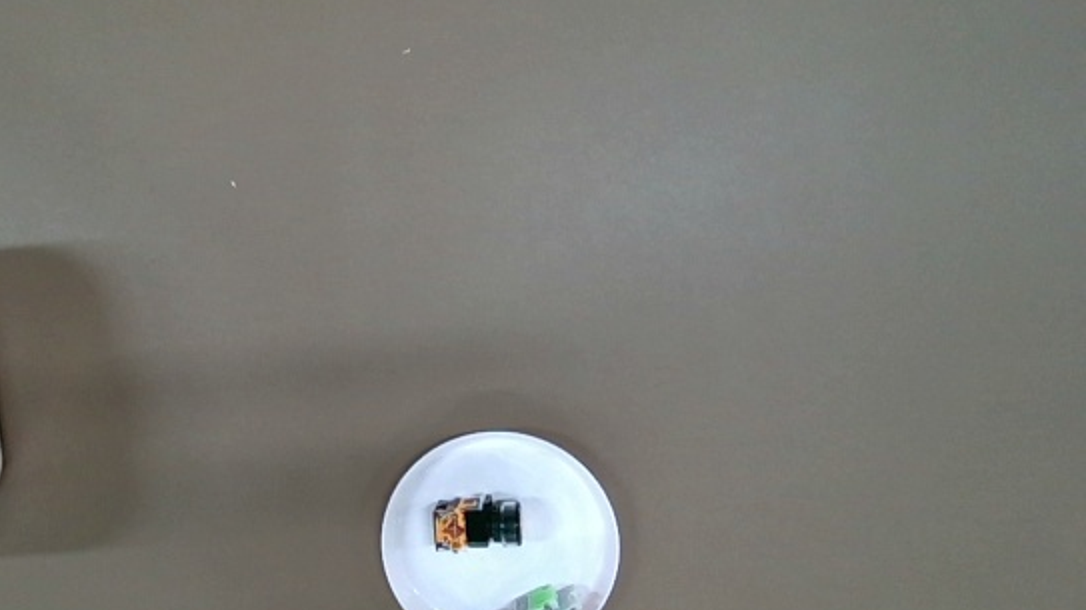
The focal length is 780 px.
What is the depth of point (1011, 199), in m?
0.545
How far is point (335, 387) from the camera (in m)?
0.613
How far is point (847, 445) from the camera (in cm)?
57.9
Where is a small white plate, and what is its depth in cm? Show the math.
Pixel: (449, 591)
Edge pixels: (387, 571), (611, 509)
Apparent span = √((611 - 387)² + (571 - 509)²) = 232 px
Actual span ≈ 18.2 cm
Depth = focal length × actual span / apparent span = 780 × 18.2 / 232 = 61.2 cm
